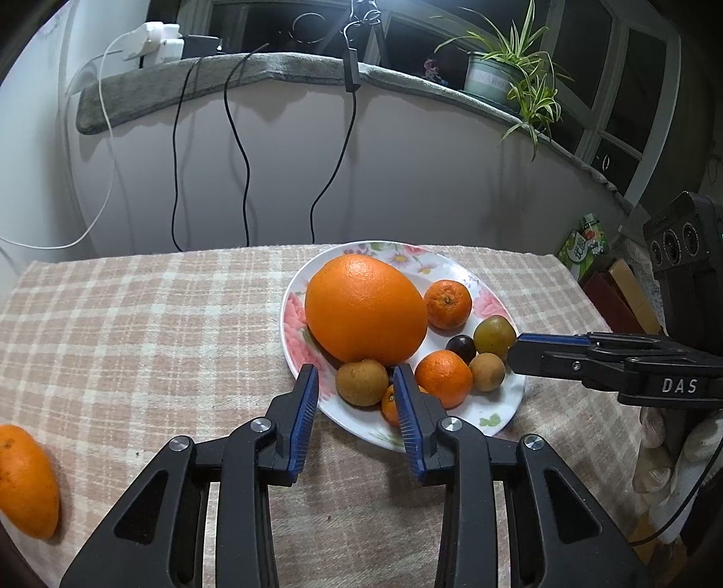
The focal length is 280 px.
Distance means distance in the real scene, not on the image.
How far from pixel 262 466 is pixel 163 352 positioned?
14.4 cm

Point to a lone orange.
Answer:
(27, 481)

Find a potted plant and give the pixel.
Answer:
(497, 76)

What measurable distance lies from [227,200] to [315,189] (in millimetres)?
140

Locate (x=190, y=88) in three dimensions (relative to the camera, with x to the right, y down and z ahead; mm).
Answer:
(-217, -276, 232)

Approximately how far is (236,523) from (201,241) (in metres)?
0.470

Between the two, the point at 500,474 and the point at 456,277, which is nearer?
the point at 500,474

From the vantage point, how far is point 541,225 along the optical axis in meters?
0.597

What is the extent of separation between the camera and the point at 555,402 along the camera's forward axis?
189mm

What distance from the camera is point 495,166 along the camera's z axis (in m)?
0.446

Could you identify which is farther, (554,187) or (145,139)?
(554,187)

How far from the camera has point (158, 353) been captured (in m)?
0.156

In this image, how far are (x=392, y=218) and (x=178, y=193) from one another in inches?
14.66

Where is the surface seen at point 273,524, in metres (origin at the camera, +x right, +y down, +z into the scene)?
(-0.043, 0.116, 0.104)

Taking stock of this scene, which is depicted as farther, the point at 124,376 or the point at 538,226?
the point at 538,226

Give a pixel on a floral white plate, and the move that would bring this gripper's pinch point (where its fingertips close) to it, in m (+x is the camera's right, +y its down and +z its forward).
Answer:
(492, 409), offset (0.085, 0.033, 0.019)

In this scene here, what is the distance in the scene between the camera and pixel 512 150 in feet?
1.384

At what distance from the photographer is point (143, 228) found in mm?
356

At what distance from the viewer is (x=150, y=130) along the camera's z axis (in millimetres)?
253

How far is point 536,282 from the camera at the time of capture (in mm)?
323
